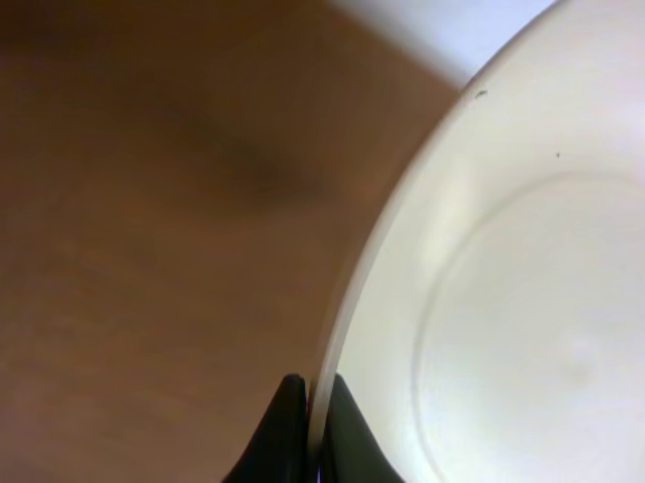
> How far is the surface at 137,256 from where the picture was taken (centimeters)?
Depth: 26.2 cm.
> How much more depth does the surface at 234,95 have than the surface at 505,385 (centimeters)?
Approximately 16.2 cm.
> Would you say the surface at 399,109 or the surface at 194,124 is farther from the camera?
The surface at 399,109, it's more distant.
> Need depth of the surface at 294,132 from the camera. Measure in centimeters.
Roughly 31.7 cm.
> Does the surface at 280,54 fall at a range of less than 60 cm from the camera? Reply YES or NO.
YES
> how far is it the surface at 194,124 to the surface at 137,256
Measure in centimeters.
My estimate is 9.6 cm.
